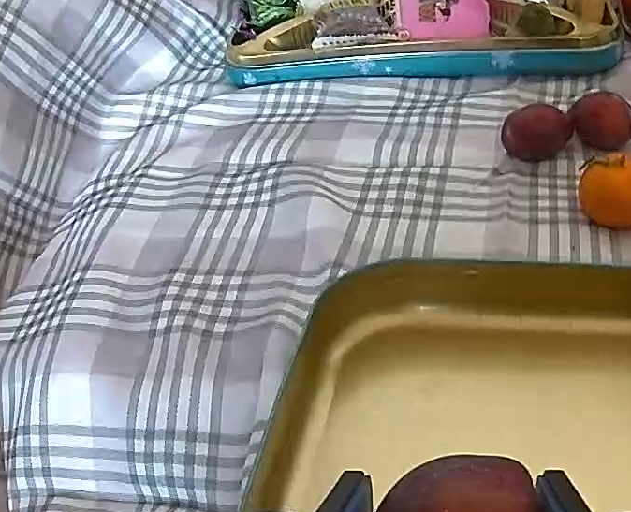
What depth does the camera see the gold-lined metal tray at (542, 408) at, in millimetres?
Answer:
Depth: 268 mm.
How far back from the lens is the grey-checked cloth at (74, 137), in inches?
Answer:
It's about 19.5 in away.
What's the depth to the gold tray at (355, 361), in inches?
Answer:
It's about 12.0 in away.
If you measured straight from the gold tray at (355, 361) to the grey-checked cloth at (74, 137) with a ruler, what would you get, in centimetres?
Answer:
Estimated: 30.6 cm.
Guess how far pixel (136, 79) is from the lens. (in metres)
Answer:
Roughly 0.529 m.
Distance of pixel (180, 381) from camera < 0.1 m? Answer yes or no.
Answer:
no
